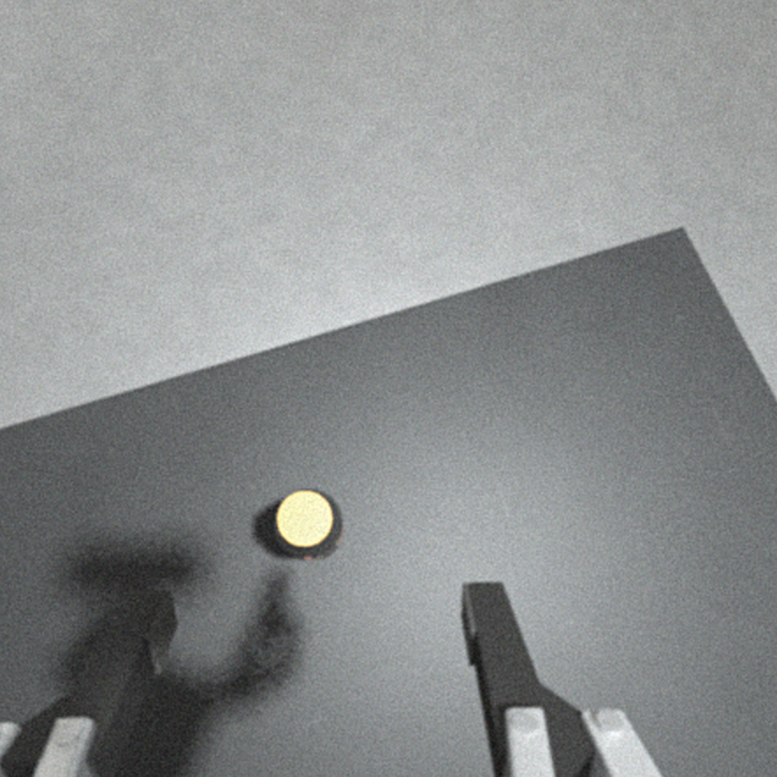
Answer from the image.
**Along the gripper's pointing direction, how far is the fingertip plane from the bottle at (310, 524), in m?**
0.160 meters.

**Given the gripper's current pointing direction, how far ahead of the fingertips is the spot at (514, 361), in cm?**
35.1 centimeters.

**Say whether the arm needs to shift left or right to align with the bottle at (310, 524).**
Left.

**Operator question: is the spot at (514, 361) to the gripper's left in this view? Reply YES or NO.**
NO.

